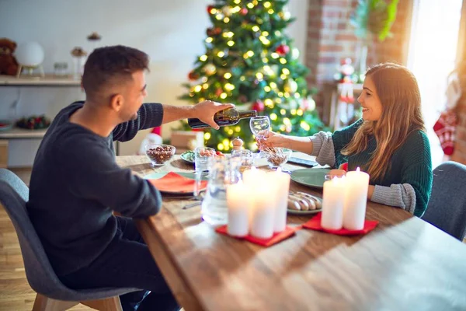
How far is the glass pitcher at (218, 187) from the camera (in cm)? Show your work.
Edge pixels: (229, 157), (213, 226)
Physical size ≈ 20.5 cm
Size in pixels = √((229 - 213)² + (226 - 157)²) = 71 px
Focal length ≈ 590 px
Depth = focal length × physical size / size in pixels = 590 × 20.5 / 71 = 170.4 cm
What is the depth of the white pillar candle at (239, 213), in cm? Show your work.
Edge pixels: (239, 182), (238, 237)
Physical size ≈ 14.7 cm
Size in pixels = √((239 - 238)² + (237 - 182)²) = 55 px
Depth = focal length × physical size / size in pixels = 590 × 14.7 / 55 = 157.7 cm
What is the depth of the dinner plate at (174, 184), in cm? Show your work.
Edge pixels: (147, 179), (206, 185)
Physical size ≈ 21.9 cm
Size in pixels = √((206 - 147)² + (185 - 179)²) = 59 px
Depth = focal length × physical size / size in pixels = 590 × 21.9 / 59 = 219.0 cm
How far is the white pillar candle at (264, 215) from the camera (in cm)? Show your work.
Edge pixels: (265, 185), (262, 238)
Physical size ≈ 14.2 cm
Size in pixels = √((265 - 262)² + (238 - 185)²) = 53 px
Depth = focal length × physical size / size in pixels = 590 × 14.2 / 53 = 158.1 cm
